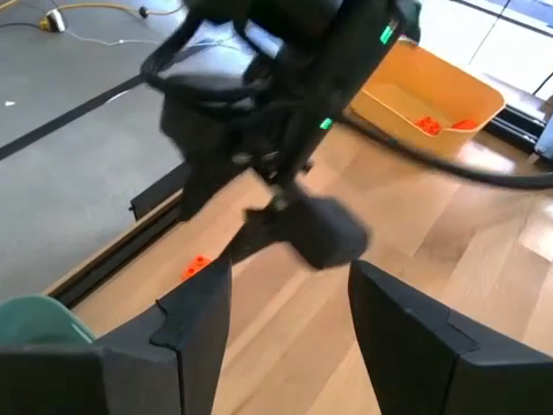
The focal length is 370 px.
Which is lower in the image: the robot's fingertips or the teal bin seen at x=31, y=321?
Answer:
The teal bin seen at x=31, y=321
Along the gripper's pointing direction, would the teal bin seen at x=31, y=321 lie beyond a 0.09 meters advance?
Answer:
Yes
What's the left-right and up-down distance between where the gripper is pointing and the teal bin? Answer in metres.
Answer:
0.203 left, then 0.143 down
